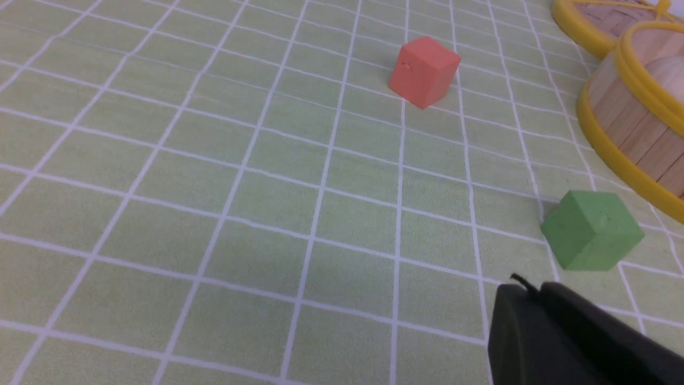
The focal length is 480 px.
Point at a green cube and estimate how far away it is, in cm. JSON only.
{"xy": [592, 229], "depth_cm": 26.8}
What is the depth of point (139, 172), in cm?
25.6
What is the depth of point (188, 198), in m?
0.252
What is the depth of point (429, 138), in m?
0.346
